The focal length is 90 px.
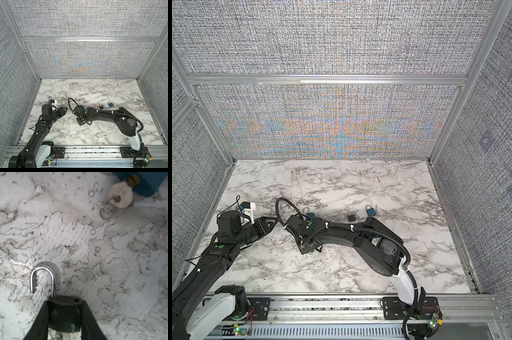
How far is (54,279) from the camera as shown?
0.288 ft

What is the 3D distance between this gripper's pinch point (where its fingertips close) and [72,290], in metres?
0.02

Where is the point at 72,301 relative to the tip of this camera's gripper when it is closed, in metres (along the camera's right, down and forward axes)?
(0.008, -0.008, -0.006)

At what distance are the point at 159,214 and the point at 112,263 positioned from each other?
0.190 ft

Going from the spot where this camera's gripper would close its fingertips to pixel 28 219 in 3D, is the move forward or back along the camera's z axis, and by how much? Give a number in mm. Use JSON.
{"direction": "back", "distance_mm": 17}

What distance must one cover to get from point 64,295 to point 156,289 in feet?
0.30

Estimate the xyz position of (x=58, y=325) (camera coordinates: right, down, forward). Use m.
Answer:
(-0.023, 0.058, 0.082)

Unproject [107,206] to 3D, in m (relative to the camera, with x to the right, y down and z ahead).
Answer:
(0.020, -0.041, 0.088)

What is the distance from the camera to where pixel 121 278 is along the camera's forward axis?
4.02 inches

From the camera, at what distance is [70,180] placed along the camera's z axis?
7.8cm

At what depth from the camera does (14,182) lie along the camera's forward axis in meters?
0.07

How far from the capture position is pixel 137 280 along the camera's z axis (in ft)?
0.35

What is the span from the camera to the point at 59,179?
0.08m

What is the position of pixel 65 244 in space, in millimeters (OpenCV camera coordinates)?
(-18, -10, 87)

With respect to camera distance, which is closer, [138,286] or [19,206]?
[19,206]

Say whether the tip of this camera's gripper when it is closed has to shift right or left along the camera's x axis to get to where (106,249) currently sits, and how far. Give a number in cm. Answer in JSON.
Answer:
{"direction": "right", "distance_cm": 3.9}

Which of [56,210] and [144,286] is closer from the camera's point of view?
[56,210]

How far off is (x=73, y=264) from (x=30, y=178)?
3.20 inches

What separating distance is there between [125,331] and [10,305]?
0.13m

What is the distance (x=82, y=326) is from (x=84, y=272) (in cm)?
4.6

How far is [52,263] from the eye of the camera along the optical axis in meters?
0.09

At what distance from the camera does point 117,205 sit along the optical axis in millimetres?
82

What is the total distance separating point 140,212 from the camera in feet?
0.31

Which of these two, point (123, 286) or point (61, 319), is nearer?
point (61, 319)

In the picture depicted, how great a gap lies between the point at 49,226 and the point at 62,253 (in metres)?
0.03
